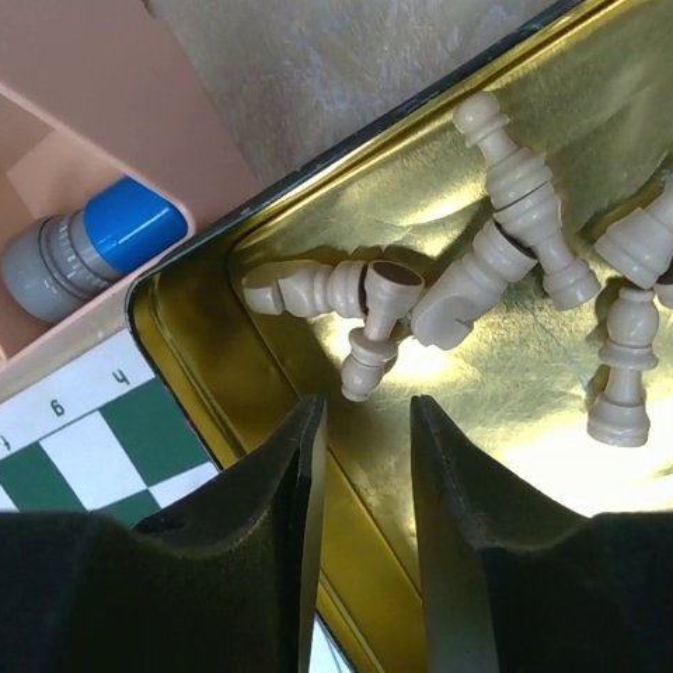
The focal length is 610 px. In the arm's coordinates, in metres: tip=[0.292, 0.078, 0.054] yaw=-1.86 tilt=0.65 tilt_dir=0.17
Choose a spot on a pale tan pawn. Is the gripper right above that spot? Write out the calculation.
Pale tan pawn: pixel (522, 192)
Where the gripper would land: (412, 355)
Gap right in the image: about 0.031 m
Gap up in the image: about 0.051 m
Image right, in the arm's axes = (cos(yaw), sin(yaw)) = (cos(-1.86), sin(-1.86)) = (-0.285, -0.958)
Image up, in the arm's axes = (-sin(yaw), cos(yaw)) = (0.958, -0.285)
Move = gap right * image right + gap up * image up = 0.031 * (-0.285, -0.958) + 0.051 * (0.958, -0.285) = (0.040, -0.044) m
New position = tip + move = (0.292, 0.078) + (0.040, -0.044) = (0.332, 0.034) m
Distance to move = sqrt(0.040^2 + (-0.044)^2) = 0.059 m
Lined up (within 0.02 m)? 0.059 >= 0.02, so no
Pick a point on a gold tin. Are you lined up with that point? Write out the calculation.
Gold tin: pixel (613, 76)
Where the gripper would land: (412, 355)
Gap right in the image: about 0.049 m
Gap up in the image: about 0.077 m
Image right, in the arm's axes = (cos(yaw), sin(yaw)) = (cos(-1.86), sin(-1.86)) = (-0.285, -0.958)
Image up, in the arm's axes = (-sin(yaw), cos(yaw)) = (0.958, -0.285)
Move = gap right * image right + gap up * image up = 0.049 * (-0.285, -0.958) + 0.077 * (0.958, -0.285) = (0.060, -0.069) m
New position = tip + move = (0.292, 0.078) + (0.060, -0.069) = (0.352, 0.009) m
Distance to move = sqrt(0.060^2 + (-0.069)^2) = 0.091 m
Lined up (within 0.02 m)? 0.091 >= 0.02, so no
